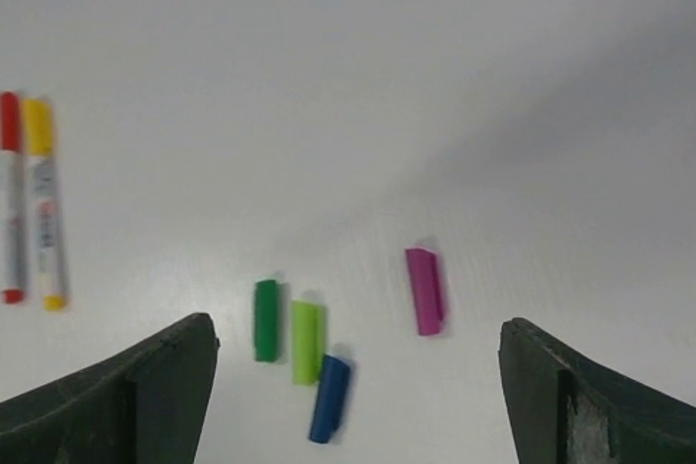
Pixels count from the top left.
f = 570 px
Which edge of the image, right or left, is the red cap at (9, 108) closer to than the gripper is? Return JSON.
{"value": "left"}
Name the side of the red cap at (9, 108) where the green cap at (308, 318) is, left or right. Return JSON.
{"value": "right"}
If the yellow cap at (38, 112) were pushed sideways until it fit snugly against the green cap at (308, 318), which way would it travel in the photo, left or right? Return JSON.
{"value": "right"}
If you pan a magnifier downward starting at the photo's top edge, which of the green cap at (308, 318) or the red cap at (9, 108) does it pass over first? Return JSON.
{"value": "the red cap"}
Using screen coordinates where y increases downward, is the dy needed to move a cursor from the green cap at (308, 318) to the red cap at (9, 108) positive or negative? Return JSON.
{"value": "negative"}
